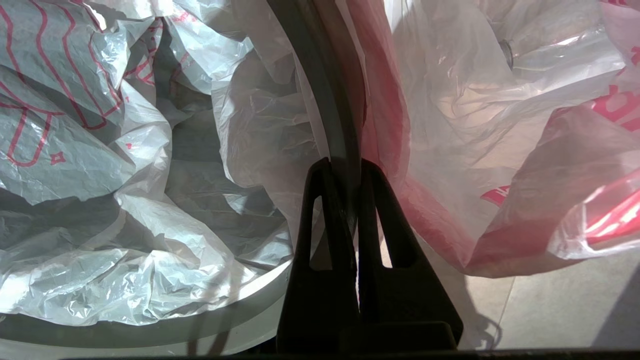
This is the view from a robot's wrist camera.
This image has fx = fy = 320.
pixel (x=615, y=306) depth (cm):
53.3
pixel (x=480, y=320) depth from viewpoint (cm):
56.8
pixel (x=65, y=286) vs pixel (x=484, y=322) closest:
pixel (x=65, y=286)
